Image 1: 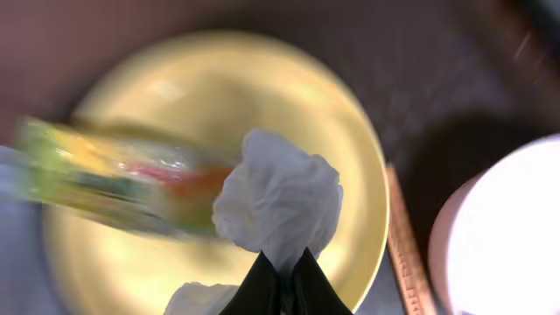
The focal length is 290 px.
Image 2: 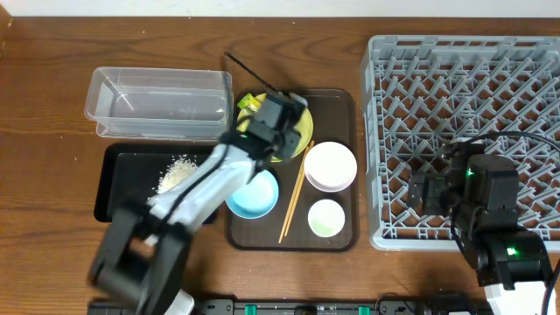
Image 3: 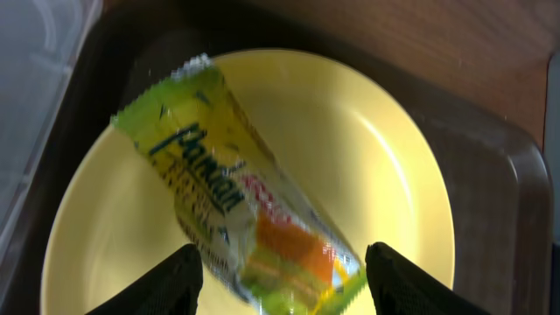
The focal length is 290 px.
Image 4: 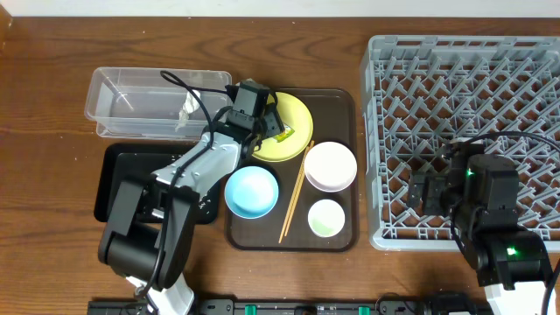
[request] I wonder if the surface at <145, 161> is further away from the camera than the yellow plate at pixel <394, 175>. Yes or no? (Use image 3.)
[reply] No
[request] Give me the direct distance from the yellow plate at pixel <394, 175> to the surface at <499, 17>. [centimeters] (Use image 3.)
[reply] 17.7
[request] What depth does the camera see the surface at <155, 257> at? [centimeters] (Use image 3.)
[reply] 12.2
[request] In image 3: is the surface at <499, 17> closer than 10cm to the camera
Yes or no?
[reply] No
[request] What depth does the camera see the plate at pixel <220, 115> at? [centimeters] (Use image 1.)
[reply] 18.1
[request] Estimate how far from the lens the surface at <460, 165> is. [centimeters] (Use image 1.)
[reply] 17.1
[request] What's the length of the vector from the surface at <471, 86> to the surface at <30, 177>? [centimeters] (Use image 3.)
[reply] 26.1
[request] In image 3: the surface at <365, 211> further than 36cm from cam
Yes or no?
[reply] No
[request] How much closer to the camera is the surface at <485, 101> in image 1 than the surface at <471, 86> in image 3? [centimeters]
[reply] 3.1
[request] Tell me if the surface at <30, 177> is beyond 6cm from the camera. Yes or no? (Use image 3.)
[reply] Yes
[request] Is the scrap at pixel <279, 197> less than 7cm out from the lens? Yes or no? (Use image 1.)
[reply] No
